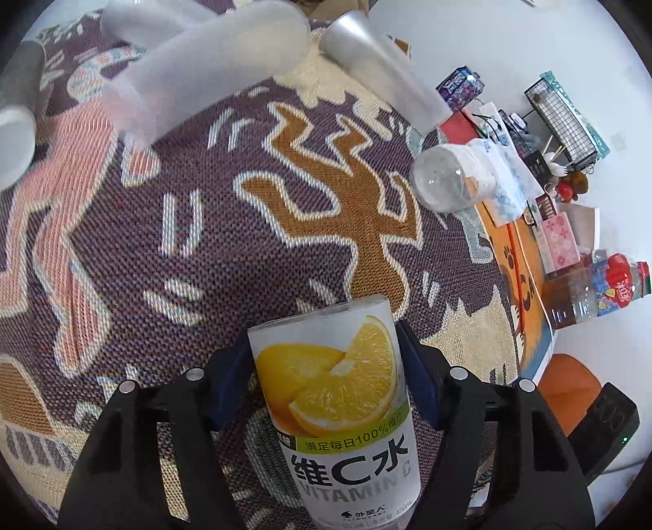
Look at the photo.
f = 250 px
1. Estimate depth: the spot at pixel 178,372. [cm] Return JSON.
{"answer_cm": 10.1}
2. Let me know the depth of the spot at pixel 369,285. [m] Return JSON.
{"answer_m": 0.171}
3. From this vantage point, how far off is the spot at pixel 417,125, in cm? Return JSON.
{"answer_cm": 28.0}
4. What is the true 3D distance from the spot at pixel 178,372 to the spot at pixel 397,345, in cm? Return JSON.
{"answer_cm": 10.5}
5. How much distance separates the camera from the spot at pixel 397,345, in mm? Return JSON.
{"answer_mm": 93}
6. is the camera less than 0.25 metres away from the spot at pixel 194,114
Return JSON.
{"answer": true}
